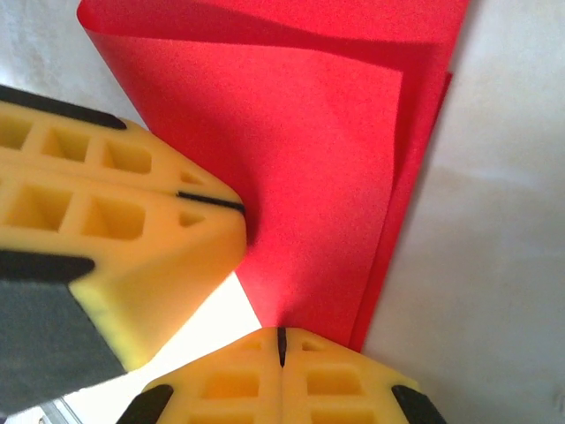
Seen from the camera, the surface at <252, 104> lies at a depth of 0.076 metres.
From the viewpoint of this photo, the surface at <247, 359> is 0.074 metres away.
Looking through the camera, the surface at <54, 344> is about 0.061 metres away.
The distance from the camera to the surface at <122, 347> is 0.068 metres.
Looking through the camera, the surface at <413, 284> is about 0.068 metres away.
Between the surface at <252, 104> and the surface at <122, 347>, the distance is 0.057 metres.
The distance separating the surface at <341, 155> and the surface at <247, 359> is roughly 0.047 metres.
